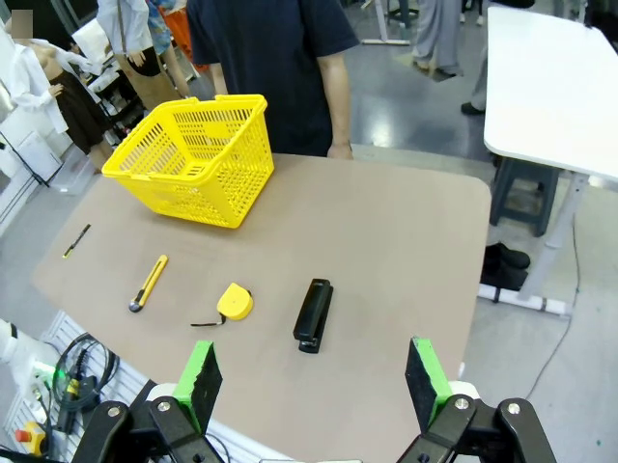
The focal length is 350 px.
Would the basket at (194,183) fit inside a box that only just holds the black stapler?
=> no
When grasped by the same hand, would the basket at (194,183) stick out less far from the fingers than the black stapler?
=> no
